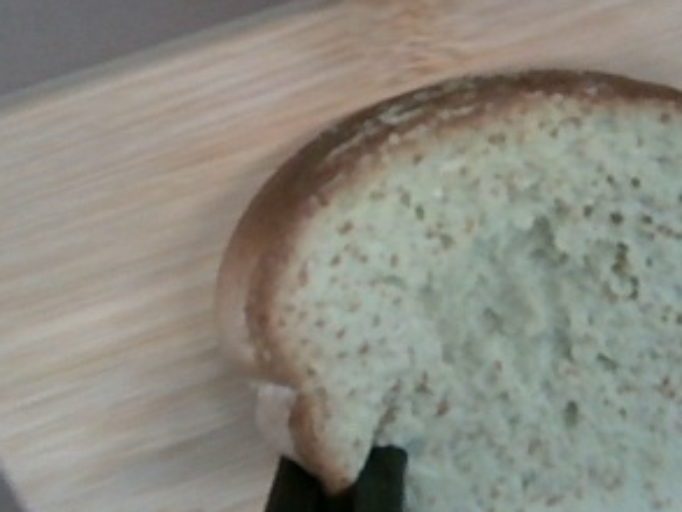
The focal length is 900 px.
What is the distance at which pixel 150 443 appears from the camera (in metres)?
0.181

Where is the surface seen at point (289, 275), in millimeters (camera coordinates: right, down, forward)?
(-8, 3, 139)

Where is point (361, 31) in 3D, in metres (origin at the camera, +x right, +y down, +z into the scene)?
(0.004, -0.039, 0.152)

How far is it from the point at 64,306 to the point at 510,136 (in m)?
0.086

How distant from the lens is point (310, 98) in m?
0.156

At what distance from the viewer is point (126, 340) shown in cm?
17.2

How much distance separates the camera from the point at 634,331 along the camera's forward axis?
0.155 m

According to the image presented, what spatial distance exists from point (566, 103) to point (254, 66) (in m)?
0.053

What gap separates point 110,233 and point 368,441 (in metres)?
0.058

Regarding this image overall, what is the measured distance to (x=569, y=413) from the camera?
0.157m

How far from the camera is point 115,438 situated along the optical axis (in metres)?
0.180

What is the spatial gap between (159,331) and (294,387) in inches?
1.53

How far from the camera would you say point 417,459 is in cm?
15.3

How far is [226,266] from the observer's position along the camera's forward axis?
158mm

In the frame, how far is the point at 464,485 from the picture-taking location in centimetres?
15.6

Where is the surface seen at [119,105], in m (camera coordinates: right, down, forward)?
(-0.037, -0.026, 0.154)

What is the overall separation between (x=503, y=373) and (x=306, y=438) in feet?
0.114

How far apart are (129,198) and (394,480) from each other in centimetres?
6.6
